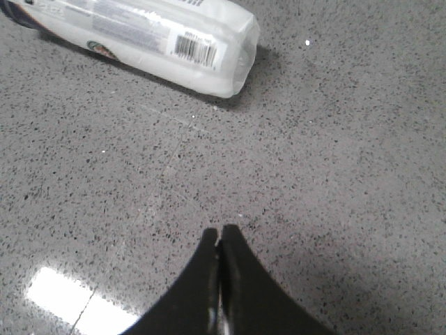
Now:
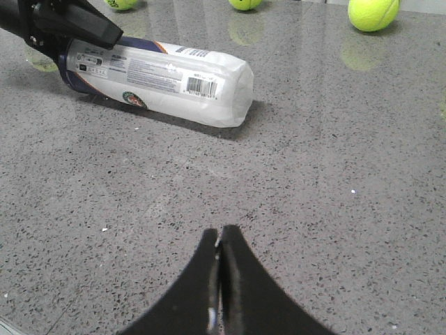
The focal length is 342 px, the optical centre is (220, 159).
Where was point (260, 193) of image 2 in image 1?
[263, 195]
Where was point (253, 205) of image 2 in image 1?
[255, 211]
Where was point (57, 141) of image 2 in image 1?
[17, 110]
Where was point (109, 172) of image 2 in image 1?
[88, 160]
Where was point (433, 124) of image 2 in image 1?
out of view
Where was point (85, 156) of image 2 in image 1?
[55, 136]
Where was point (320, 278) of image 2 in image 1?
[325, 303]
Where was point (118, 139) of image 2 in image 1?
[91, 109]
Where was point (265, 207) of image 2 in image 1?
[268, 214]
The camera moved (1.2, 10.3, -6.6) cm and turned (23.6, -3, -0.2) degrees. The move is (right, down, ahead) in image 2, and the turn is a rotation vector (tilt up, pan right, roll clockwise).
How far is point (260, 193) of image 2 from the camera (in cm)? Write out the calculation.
Same point in image 1: (263, 195)
Lens distortion: small
Without the rotation = (263, 195) rotated by (-23.6, 3, 0.2) degrees = (289, 355)
Shift in y = 355 - 193 = 162 px
Pixels from centre = 355 - 159 = 196 px
Depth = (focal length * move down - pixels from centre * move ahead) / shift = (342 * 10.3 - 196 * (-6.6)) / 162 = (3522.6 - (-1293.6)) / 162 = 4816.2 / 162 = 29.7 cm
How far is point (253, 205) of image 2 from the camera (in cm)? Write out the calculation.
Same point in image 1: (255, 211)
Lens distortion: small
Without the rotation = (255, 211) rotated by (-23.6, 3, 0.2) degrees = (281, 376)
Shift in y = 376 - 205 = 171 px
Pixels from centre = 376 - 159 = 217 px
Depth = (focal length * move down - pixels from centre * move ahead) / shift = (342 * 10.3 - 217 * (-6.6)) / 171 = (3522.6 - (-1432.2)) / 171 = 4954.8 / 171 = 29.0 cm
